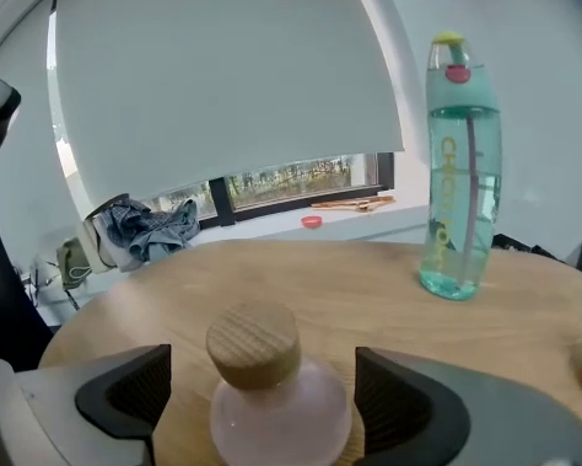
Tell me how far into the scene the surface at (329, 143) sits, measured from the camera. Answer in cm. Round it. ~79 centimeters
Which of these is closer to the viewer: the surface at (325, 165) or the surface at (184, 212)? the surface at (184, 212)
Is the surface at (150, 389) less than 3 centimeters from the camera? no
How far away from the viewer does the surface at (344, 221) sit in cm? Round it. ~73 centimeters
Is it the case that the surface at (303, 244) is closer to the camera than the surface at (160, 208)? yes
